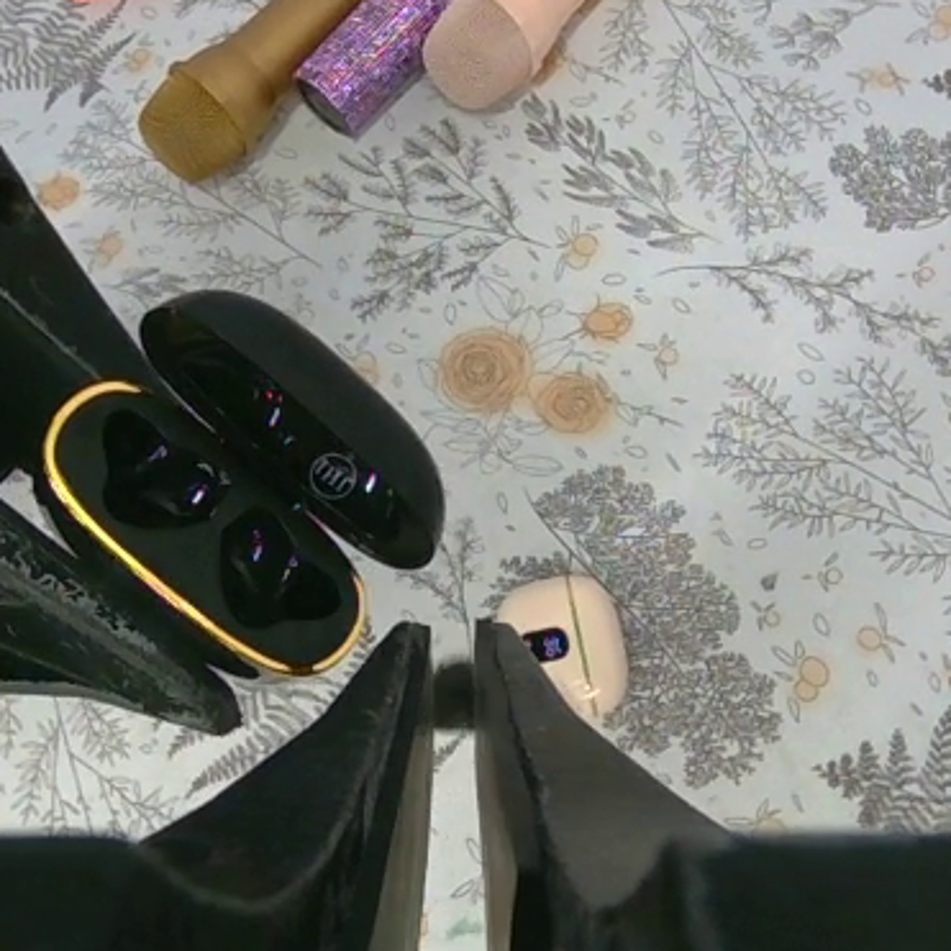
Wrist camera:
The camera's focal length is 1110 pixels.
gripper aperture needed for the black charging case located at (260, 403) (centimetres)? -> 4.5 centimetres
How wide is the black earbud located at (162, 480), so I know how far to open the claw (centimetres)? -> 1.6 centimetres
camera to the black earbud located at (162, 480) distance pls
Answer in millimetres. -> 160 millimetres
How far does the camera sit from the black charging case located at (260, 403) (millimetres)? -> 157 millimetres
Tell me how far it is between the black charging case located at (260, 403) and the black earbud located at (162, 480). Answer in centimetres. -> 1.9 centimetres
